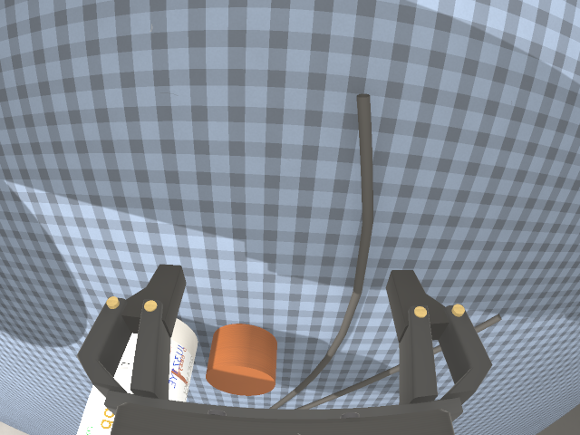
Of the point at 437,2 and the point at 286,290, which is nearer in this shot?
the point at 437,2

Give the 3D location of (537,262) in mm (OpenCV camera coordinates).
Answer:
(142, 26, 158)

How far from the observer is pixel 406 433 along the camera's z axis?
0.224 ft

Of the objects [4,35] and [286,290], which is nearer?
[4,35]

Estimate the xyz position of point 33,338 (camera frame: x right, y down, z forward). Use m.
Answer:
(-0.224, 0.106, 0.226)

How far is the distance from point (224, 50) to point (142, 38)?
3.0cm

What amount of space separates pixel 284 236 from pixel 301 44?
8.0cm

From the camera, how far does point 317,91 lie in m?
0.110

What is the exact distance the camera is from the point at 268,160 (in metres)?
0.127

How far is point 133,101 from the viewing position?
11.2cm

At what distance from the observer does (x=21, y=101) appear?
108 millimetres

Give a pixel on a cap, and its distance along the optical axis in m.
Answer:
[242,360], 0.169 m

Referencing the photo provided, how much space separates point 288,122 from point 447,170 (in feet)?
0.218

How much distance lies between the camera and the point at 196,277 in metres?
0.166

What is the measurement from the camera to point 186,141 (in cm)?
12.2

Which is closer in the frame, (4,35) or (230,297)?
(4,35)

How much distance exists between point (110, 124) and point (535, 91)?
0.168m

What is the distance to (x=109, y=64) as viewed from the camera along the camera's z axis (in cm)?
10.3
